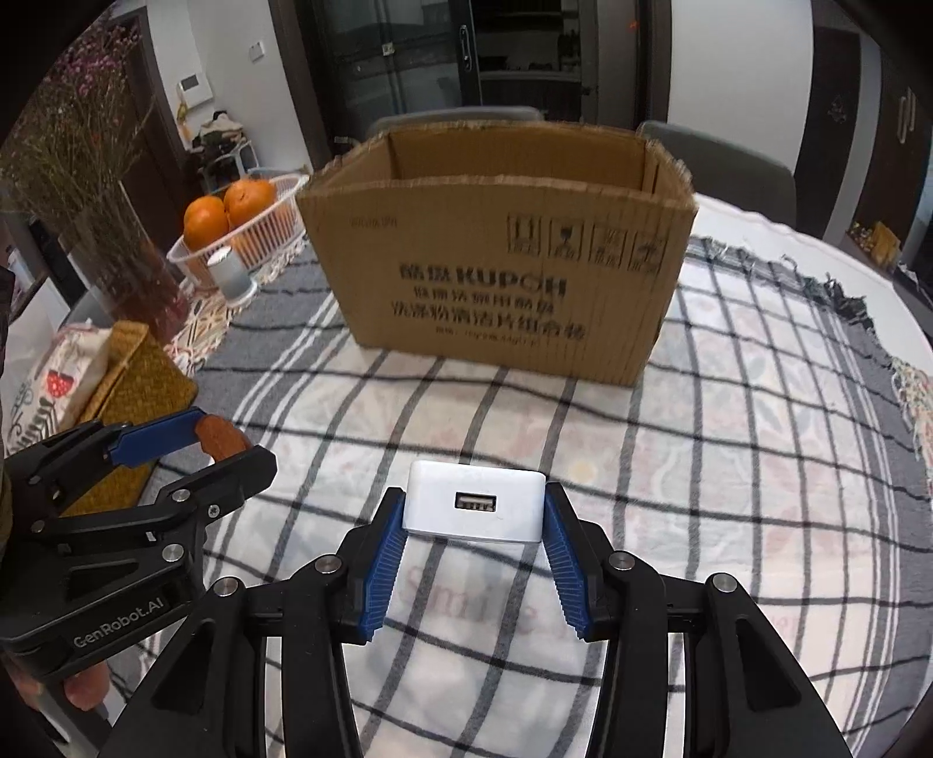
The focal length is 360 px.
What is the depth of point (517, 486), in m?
0.105
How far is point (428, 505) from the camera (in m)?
0.104
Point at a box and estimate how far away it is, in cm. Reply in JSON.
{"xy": [502, 269], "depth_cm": 19.3}
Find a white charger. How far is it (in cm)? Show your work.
Location: (476, 508)
Edge pixels: (470, 539), (478, 466)
Size in pixels = sqrt((478 - 470)^2 + (539 - 466)^2) = 73 px
Physical size ≈ 2.2 cm
Distance from the camera = focal length * physical size / size in pixels = 360 * 2.2 / 73 = 10.8 cm
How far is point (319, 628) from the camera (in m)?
0.054
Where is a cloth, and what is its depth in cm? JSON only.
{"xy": [729, 409], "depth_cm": 23.2}
